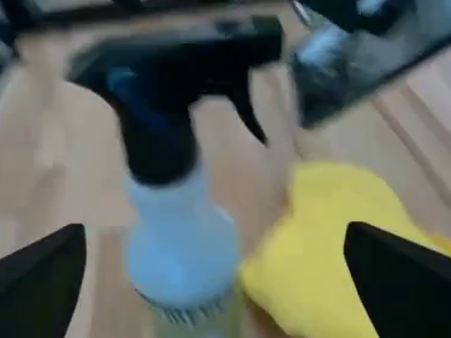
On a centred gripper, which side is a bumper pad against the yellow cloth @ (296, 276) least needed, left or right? Left
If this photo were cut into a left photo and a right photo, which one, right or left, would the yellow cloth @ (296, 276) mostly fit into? Right
